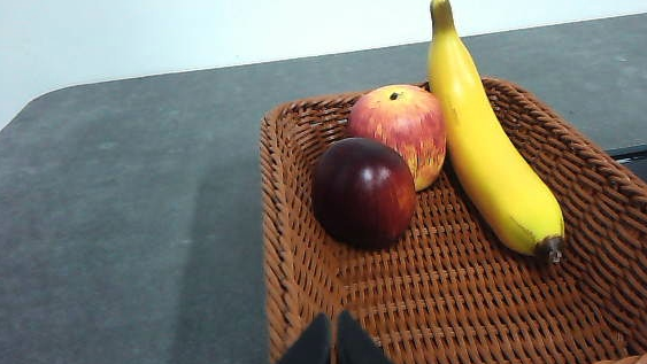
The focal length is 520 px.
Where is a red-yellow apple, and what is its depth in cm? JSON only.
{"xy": [400, 128], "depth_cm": 33.7}
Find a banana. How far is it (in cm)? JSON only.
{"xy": [487, 151], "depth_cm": 33.4}
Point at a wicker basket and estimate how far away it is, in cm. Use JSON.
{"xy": [440, 306], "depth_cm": 28.1}
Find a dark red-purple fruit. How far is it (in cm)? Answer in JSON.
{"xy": [364, 190], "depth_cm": 29.6}
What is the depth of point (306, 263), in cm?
26.1
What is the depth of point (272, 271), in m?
0.234
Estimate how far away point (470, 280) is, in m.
0.295
